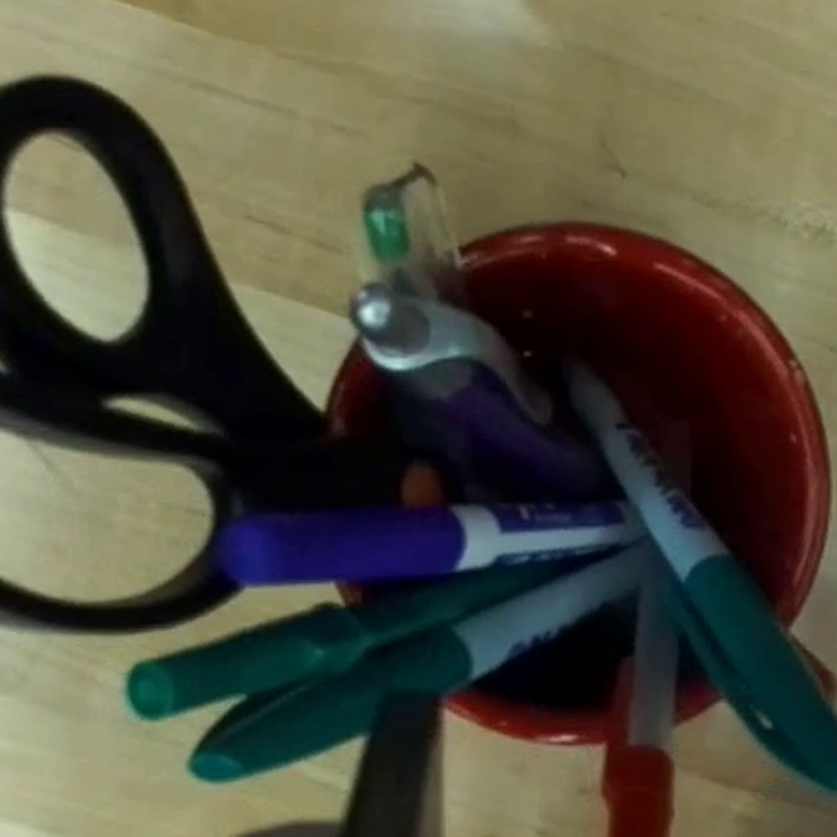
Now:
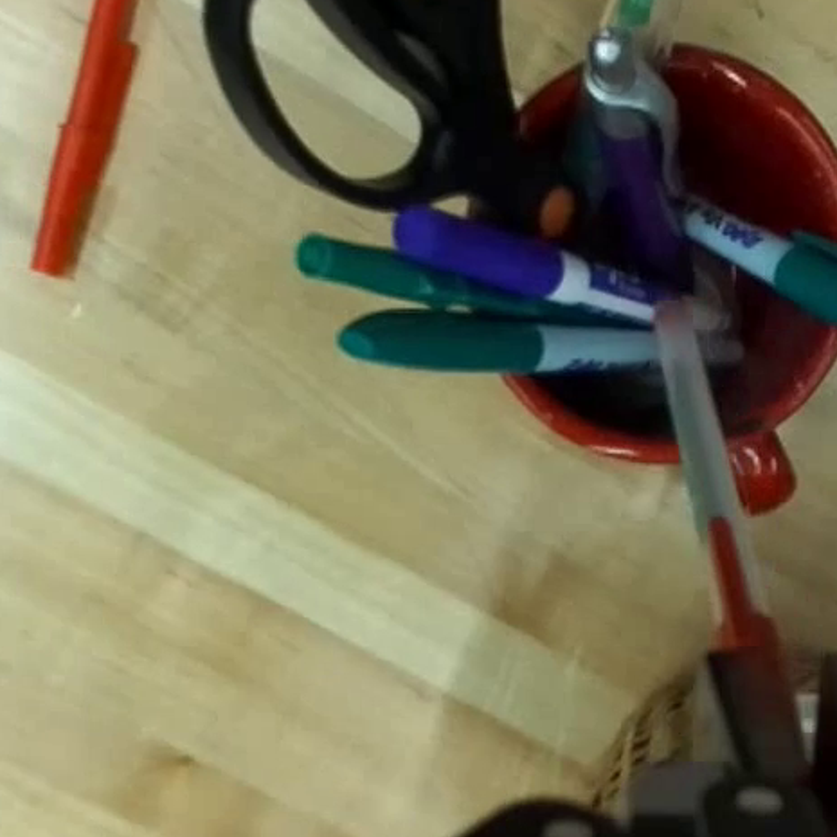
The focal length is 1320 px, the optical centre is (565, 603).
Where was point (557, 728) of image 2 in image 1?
out of view
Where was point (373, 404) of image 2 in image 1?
hidden
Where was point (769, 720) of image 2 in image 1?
on the gripper
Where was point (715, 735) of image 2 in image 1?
on the gripper
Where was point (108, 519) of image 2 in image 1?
out of view
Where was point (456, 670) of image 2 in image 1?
out of view
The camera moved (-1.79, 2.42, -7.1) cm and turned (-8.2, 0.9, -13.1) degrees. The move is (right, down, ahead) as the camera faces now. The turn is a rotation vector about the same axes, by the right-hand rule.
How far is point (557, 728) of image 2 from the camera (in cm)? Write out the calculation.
In image 1: out of view, so can't triangulate
Estimated depth ≈ 39.8 cm
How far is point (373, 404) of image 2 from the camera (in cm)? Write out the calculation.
In image 1: hidden, so can't triangulate
Estimated depth ≈ 37.3 cm
